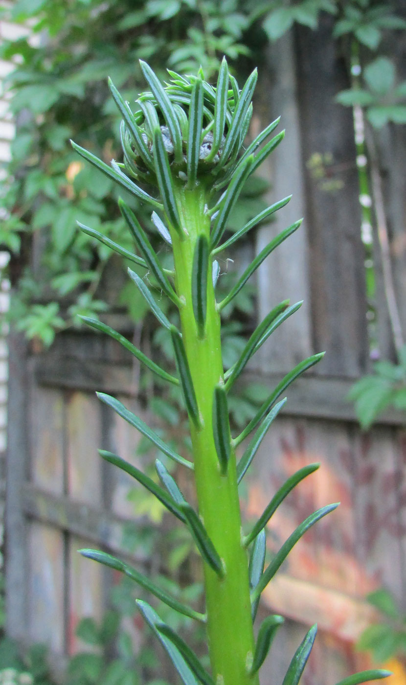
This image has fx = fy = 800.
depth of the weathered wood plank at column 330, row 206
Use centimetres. About 161 cm
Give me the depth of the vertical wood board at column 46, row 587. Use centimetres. About 246 cm
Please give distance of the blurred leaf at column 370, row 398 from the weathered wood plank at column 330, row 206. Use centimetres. About 42 cm
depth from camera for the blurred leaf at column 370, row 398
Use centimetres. About 141 cm
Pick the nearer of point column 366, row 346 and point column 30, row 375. Point column 366, row 346
